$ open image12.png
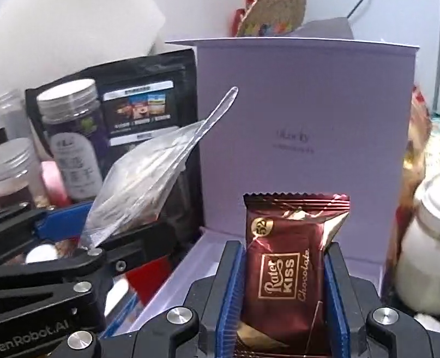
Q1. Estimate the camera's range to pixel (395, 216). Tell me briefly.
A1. Estimated at 30.6 centimeters.

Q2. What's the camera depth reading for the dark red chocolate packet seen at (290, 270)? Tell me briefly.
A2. Depth: 10.7 centimeters.

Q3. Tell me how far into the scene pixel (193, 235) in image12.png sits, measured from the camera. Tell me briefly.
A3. 47.4 centimeters.

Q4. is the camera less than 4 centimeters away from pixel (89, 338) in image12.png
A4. nope

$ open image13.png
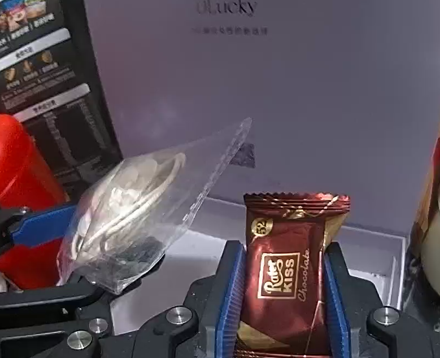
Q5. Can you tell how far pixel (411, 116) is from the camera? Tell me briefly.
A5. Depth: 14.1 centimeters.

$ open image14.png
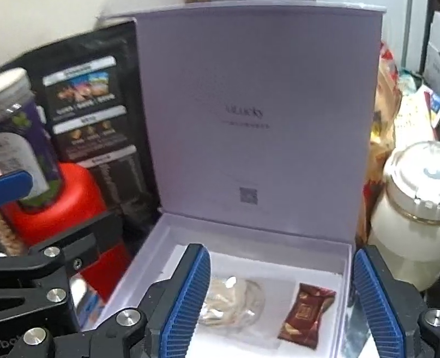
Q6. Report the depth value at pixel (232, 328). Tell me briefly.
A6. 33.2 centimeters or so.

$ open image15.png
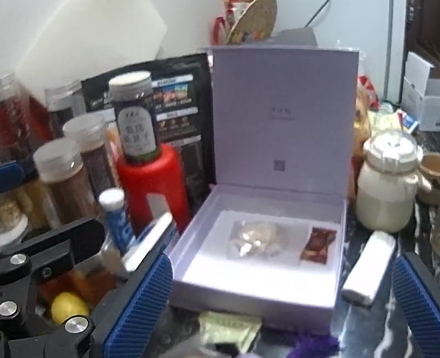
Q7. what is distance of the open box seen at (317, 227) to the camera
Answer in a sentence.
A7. It's 52.2 centimeters away.

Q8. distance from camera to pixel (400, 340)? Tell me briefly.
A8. About 33.6 centimeters.

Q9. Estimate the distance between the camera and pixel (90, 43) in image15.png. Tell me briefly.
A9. 55.0 centimeters from the camera.

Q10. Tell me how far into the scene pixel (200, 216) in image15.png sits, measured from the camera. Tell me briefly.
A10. 52.7 centimeters, roughly.

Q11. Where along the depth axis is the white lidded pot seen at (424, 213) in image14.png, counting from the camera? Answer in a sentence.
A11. The white lidded pot seen at (424, 213) in image14.png sits about 24.7 centimeters away.

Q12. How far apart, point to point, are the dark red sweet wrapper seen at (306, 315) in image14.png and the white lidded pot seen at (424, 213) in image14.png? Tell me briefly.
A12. Around 15.8 centimeters, point to point.

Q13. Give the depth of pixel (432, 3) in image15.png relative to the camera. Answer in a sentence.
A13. I'd estimate 279.8 centimeters.

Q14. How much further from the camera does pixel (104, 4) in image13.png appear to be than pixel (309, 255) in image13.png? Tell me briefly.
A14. Something like 8.1 centimeters.

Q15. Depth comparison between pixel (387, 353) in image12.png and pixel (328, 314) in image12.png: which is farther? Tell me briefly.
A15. Pixel (328, 314) in image12.png, I'd say.

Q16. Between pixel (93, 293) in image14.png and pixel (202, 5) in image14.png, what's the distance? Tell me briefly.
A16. 28.1 centimeters

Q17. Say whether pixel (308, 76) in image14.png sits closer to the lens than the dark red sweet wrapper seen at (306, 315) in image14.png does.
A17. yep

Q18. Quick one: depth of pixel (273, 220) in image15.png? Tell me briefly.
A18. 56.7 centimeters or so.

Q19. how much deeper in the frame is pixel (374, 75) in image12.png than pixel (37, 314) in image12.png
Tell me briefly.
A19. Just about 16.6 centimeters.

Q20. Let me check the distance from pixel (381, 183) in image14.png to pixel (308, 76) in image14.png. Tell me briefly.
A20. Best guess: 13.9 centimeters.

